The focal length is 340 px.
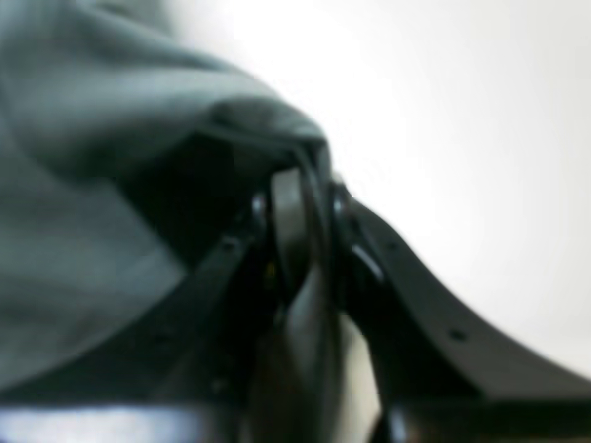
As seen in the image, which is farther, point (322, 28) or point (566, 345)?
point (322, 28)

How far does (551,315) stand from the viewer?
0.567ft

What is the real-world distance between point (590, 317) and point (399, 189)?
0.124m

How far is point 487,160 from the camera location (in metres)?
0.206

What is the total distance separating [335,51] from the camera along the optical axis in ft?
0.754

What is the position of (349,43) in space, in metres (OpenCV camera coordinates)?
(0.038, -0.124, 0.233)

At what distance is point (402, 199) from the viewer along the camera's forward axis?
195 millimetres

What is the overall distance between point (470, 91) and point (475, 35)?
0.054 metres

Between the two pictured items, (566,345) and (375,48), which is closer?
(566,345)

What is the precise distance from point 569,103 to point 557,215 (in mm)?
93

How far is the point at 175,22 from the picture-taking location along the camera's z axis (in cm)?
22.8

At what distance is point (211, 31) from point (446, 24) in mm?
170

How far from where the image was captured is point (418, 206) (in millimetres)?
194

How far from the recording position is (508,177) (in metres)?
0.203

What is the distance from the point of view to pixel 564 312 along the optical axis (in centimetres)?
17.3

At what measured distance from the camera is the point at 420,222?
19.0cm

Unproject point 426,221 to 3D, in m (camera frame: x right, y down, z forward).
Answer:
(0.076, 0.000, 0.191)

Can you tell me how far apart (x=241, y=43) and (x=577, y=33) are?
0.261 m

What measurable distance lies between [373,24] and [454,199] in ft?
0.465

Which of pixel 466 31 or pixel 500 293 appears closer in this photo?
pixel 500 293

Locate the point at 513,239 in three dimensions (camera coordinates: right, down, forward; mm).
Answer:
(127, 11, 188)
